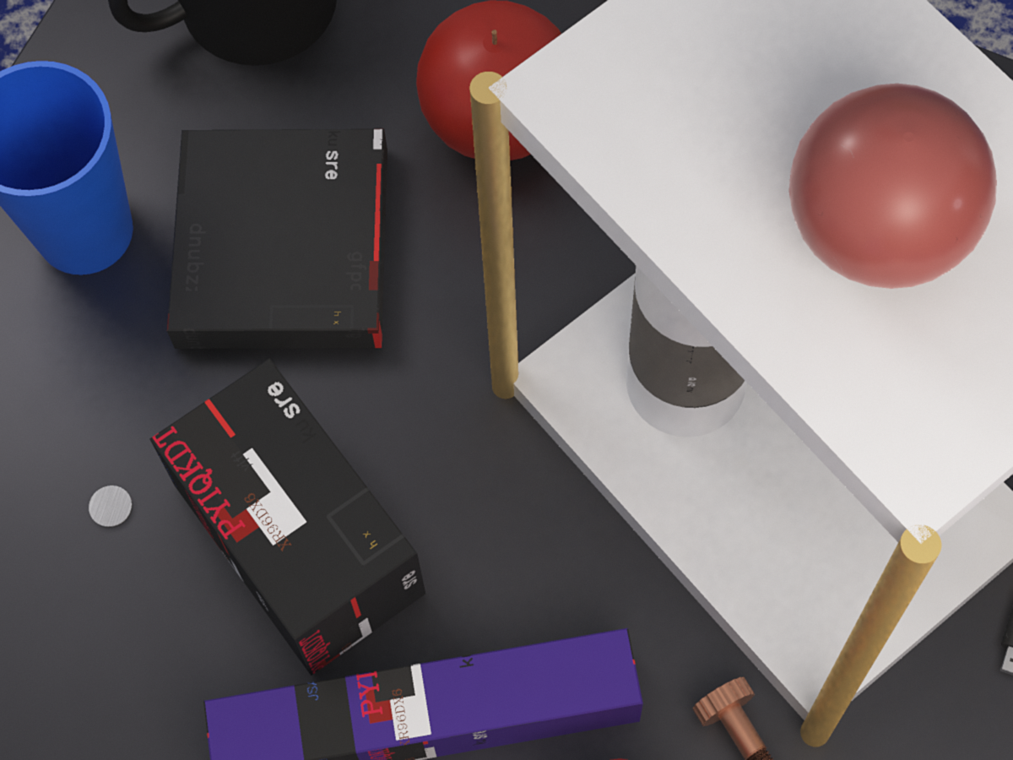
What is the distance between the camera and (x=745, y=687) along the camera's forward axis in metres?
0.952

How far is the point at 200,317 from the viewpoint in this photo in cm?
102.8

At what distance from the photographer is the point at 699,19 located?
2.517 feet

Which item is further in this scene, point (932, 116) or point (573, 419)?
point (573, 419)

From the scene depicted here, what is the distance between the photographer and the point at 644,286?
884 mm

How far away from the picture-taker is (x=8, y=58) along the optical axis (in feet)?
6.457

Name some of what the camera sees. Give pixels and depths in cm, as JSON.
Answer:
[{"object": "box", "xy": [436, 705], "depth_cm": 93.6}, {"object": "ball", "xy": [893, 186], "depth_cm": 66.5}]

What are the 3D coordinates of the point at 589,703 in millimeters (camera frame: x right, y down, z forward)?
(38, 149, 935)

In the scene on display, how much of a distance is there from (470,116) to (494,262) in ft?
0.543

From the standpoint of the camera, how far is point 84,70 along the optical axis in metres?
1.112

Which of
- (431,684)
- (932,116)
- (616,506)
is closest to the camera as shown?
(932,116)

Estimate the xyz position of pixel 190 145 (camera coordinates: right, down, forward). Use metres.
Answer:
(-0.166, -0.123, 1.065)

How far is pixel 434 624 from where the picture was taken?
0.991 m

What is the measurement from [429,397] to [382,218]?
9.8 centimetres

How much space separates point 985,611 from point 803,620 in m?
0.093

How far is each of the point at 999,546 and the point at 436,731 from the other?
28.7 centimetres

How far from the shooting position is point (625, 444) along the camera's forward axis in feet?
3.299

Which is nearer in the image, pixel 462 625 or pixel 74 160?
pixel 462 625
